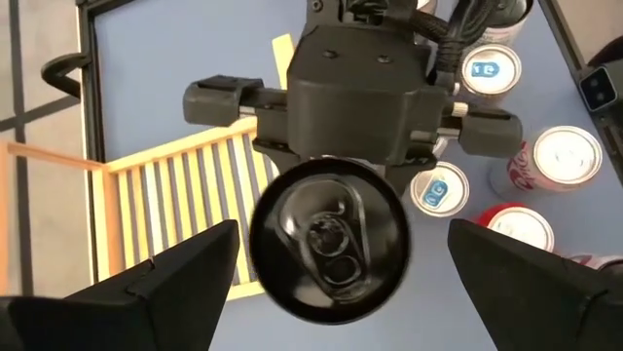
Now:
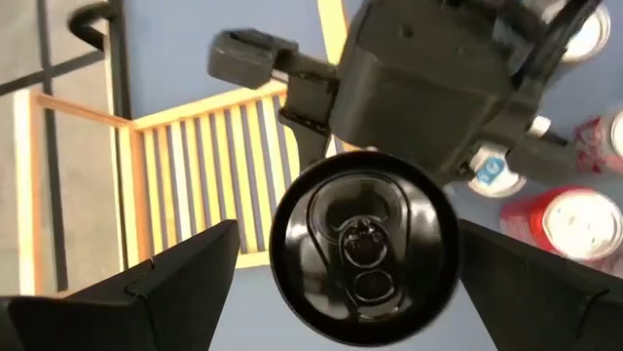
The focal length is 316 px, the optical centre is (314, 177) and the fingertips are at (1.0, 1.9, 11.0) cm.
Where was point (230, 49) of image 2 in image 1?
[199, 96]
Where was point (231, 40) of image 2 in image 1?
[199, 89]
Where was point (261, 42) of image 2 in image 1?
[226, 85]
